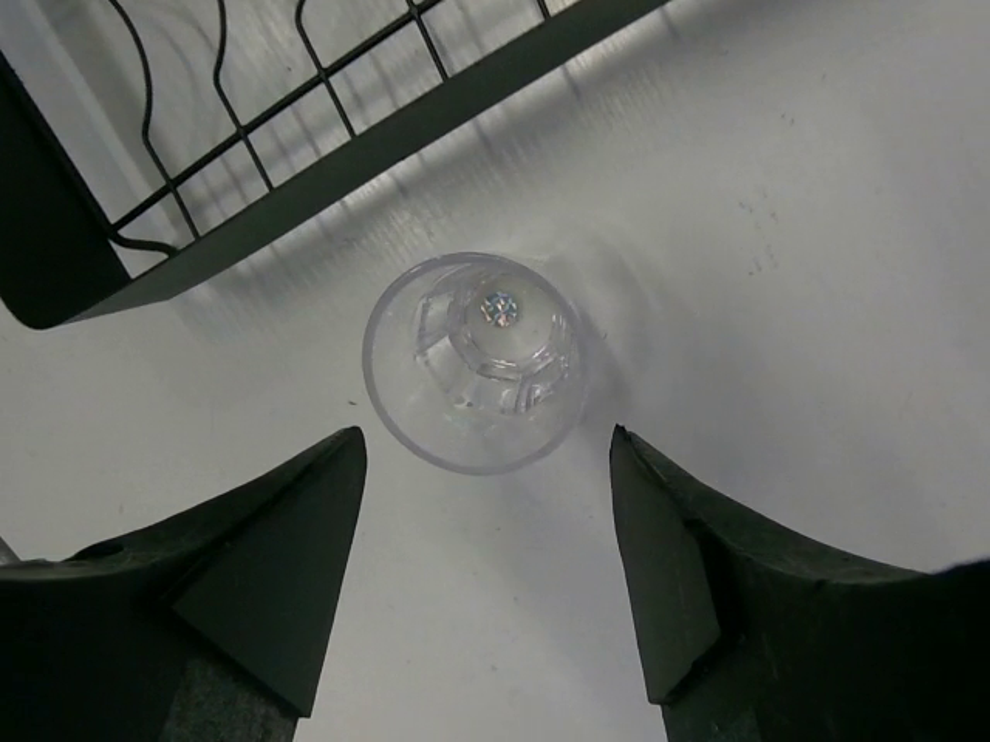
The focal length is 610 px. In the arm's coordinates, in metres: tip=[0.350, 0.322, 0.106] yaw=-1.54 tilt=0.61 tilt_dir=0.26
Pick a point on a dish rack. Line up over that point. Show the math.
Dish rack: at (67, 271)
Where the gripper would land: (533, 352)
Gap right in the image ≈ -0.148 m
Gap up in the image ≈ 0.035 m
Image right, in the arm's axes = (cos(yaw), sin(yaw)) = (cos(-1.54), sin(-1.54)) = (0.031, -1.000)
Image up, in the arm's axes = (-sin(yaw), cos(yaw)) = (1.000, 0.031)
Move = gap right × image right + gap up × image up = -0.148 × (0.031, -1.000) + 0.035 × (1.000, 0.031) = (0.030, 0.149) m
Goal = tip + move = (0.350, 0.322) + (0.030, 0.149) = (0.380, 0.471) m
Length of the move = √(0.030² + 0.149²) = 0.152 m
Lined up before moving (within 0.02 m)? 0.152 ≥ 0.02, so no
